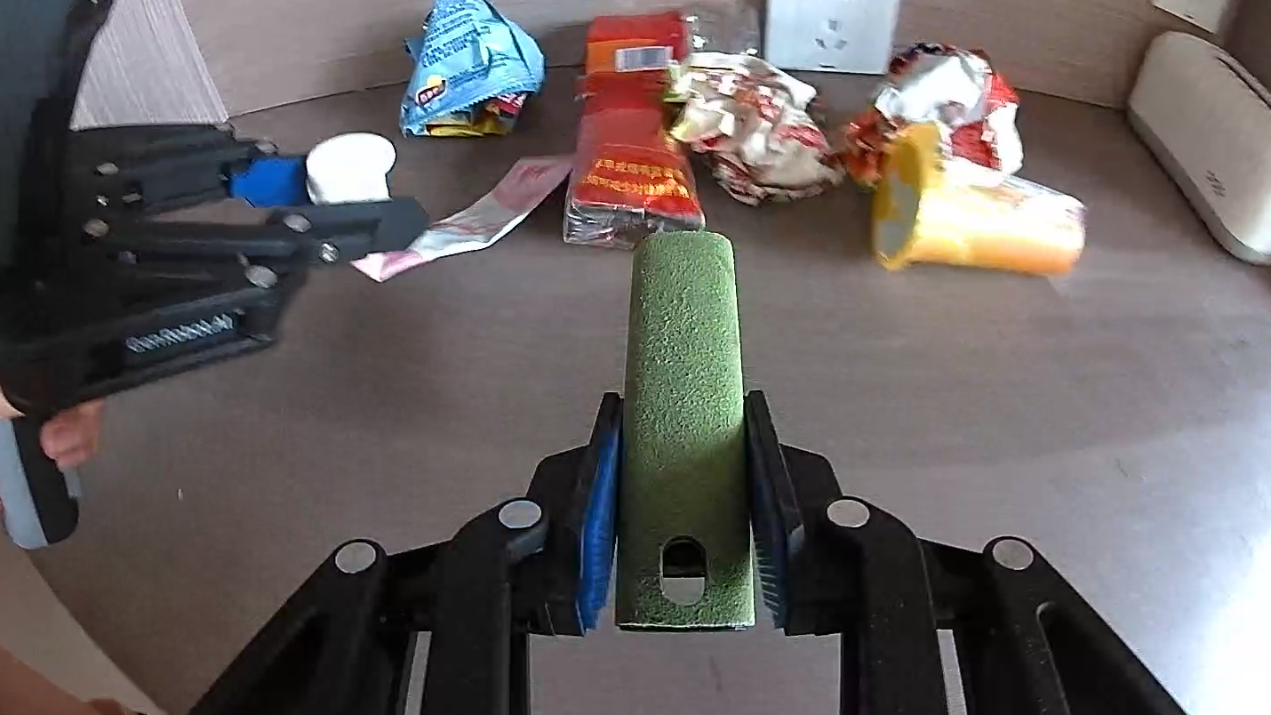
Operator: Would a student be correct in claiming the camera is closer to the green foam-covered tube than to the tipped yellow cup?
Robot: yes
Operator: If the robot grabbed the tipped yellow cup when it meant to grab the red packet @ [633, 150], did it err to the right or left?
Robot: right
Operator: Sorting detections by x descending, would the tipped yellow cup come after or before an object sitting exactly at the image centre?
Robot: before
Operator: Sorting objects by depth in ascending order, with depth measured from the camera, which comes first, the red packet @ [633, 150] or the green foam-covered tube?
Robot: the green foam-covered tube
